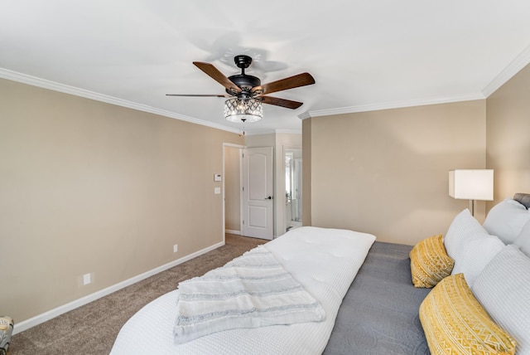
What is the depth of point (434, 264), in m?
1.638
